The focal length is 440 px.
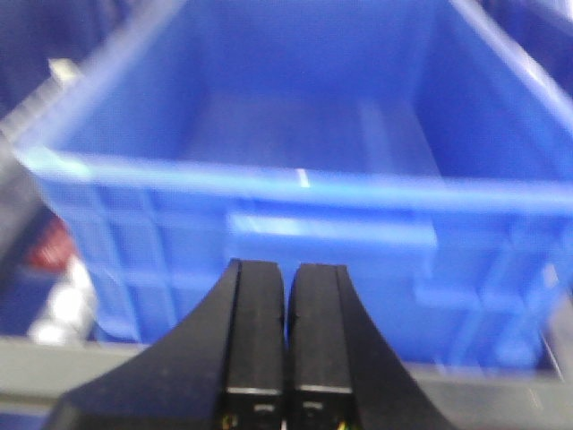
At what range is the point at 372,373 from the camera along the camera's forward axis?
0.079 meters

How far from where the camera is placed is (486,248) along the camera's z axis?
24.3 cm

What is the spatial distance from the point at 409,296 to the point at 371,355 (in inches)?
7.80

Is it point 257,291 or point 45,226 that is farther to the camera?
point 45,226

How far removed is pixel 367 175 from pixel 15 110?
46.2cm

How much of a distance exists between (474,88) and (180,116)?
306 millimetres

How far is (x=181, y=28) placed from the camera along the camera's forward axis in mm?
482

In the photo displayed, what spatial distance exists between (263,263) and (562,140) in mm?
252

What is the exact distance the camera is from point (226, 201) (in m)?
0.230

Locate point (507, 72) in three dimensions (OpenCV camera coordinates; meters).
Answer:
(0.184, -0.098, 0.356)

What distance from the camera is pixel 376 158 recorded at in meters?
0.533

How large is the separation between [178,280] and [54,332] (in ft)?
0.507

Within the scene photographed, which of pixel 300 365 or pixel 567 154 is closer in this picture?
pixel 300 365

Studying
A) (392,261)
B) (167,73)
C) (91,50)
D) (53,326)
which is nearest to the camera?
(392,261)

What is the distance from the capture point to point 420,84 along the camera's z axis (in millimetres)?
590

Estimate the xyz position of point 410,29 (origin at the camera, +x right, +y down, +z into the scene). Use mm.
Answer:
(169, -210, 561)

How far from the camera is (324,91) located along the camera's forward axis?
0.628 m

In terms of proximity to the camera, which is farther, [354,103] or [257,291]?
[354,103]

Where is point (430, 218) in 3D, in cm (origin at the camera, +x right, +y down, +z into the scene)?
(8.0, 1.2, 23.0)

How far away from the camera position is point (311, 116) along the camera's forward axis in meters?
0.610

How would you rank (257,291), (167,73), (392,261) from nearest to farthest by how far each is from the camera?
1. (257,291)
2. (392,261)
3. (167,73)

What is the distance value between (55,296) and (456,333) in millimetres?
321

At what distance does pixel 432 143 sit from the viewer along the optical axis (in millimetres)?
535
